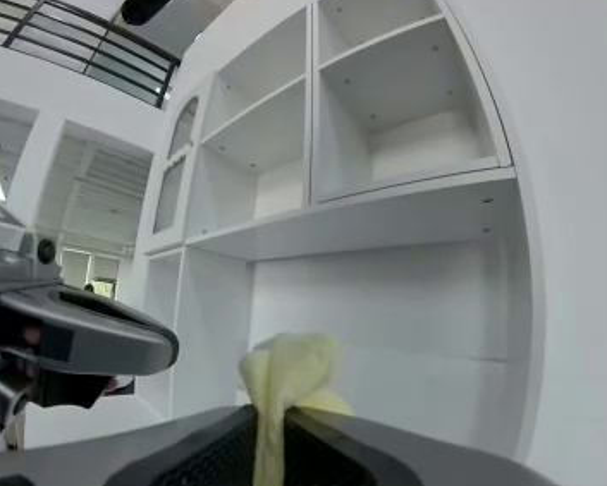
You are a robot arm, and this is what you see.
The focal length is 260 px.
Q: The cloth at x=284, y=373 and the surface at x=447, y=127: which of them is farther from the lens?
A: Farther: the surface at x=447, y=127
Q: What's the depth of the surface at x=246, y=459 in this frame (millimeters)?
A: Roughly 80 mm.
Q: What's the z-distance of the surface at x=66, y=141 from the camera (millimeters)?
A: About 1821 mm from the camera.
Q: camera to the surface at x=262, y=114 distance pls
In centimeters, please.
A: Maybe 63.9 cm.
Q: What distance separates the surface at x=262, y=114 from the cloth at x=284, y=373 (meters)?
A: 0.670 m
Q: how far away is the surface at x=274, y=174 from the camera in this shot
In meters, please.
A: 0.884 m.
